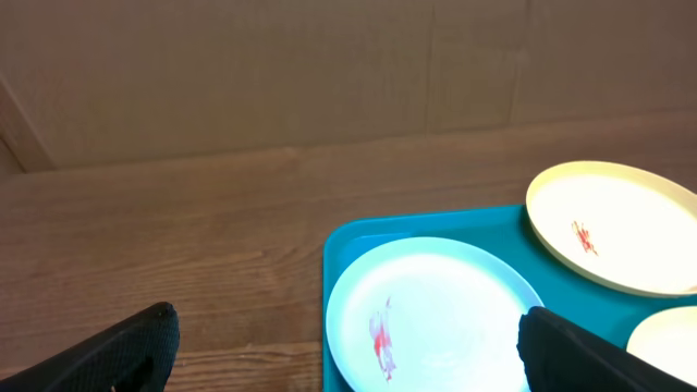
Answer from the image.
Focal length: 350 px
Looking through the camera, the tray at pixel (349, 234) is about 40.9 cm away.
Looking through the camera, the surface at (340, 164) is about 55.0 cm away.
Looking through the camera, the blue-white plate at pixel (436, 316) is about 32.0 cm away.
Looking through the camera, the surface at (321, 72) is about 55.7 cm away.
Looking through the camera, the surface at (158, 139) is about 60.7 cm away.
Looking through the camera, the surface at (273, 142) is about 62.1 cm away.
